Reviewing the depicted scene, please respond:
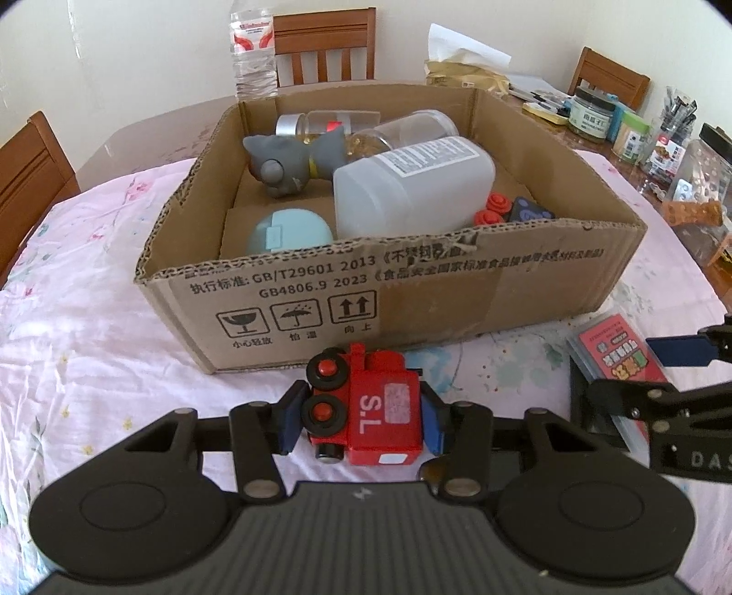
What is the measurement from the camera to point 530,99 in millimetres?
481

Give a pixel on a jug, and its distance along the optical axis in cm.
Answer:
[412,188], 14.7 cm

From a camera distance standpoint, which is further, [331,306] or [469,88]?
[469,88]

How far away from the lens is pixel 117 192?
29.5 cm

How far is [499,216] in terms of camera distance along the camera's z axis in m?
0.184

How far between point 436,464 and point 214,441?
0.295 feet

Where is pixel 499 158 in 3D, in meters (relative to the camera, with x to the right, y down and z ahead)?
(0.131, -0.143, 0.284)

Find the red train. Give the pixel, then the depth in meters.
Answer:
[366,408], 0.129 meters

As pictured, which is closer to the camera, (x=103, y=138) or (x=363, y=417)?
(x=363, y=417)

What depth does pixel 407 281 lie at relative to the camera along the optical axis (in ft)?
0.442

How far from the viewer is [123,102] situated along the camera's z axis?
0.874m

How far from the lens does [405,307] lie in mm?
148

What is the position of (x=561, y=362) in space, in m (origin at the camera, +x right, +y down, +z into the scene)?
(0.116, 0.032, 0.173)

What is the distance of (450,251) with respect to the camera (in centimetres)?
12.5

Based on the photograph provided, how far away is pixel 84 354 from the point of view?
170mm

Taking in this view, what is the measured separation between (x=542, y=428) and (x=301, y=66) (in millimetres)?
1235

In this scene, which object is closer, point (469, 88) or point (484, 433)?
point (484, 433)

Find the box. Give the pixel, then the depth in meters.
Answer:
(412, 293), 0.142 meters

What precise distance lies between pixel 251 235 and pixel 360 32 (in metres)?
1.101

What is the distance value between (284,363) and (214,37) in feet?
4.052
